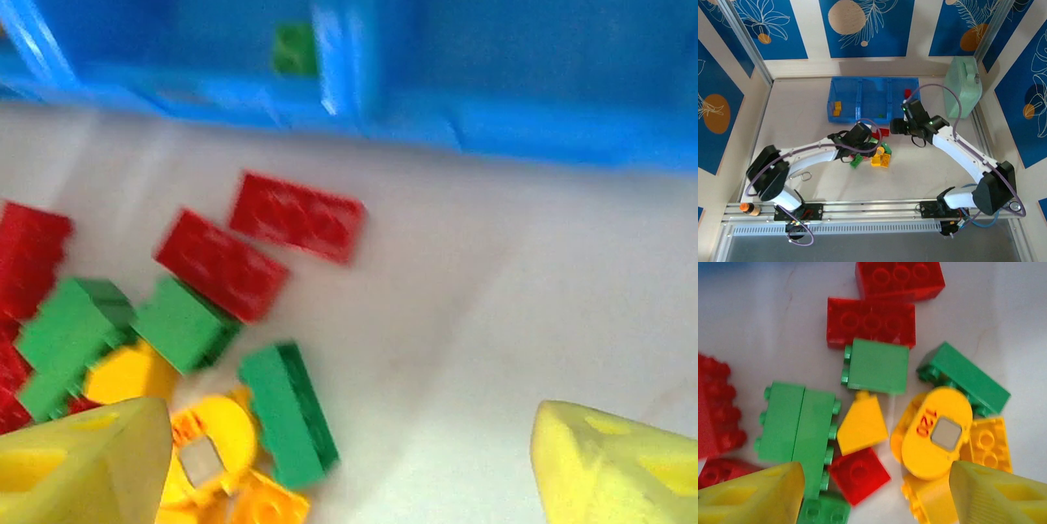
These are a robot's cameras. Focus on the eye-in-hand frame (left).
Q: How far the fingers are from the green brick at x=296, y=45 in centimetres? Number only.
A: 20.8
